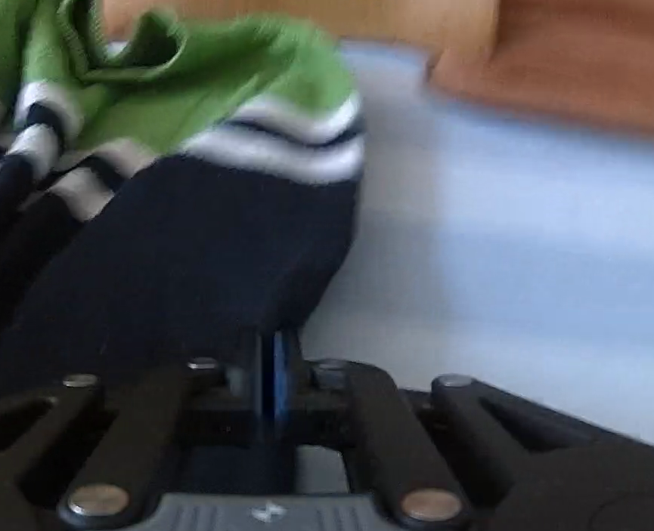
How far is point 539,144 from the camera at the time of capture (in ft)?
0.988

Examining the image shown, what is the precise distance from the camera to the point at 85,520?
5.4 centimetres

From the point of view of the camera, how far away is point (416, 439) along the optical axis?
0.244ft

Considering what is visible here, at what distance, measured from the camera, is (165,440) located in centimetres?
7.1

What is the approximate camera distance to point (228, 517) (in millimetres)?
58

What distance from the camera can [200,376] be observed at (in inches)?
3.69

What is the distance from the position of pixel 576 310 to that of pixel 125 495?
0.200 meters

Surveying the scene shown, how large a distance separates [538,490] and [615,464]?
0.51 inches

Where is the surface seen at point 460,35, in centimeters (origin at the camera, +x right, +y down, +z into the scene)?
(9.3, -15.3, 34.8)

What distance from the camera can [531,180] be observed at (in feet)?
0.914

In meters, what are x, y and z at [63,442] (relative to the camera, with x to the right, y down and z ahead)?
(-0.037, 0.026, 0.071)

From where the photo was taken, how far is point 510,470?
0.218ft

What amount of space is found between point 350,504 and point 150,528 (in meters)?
0.023
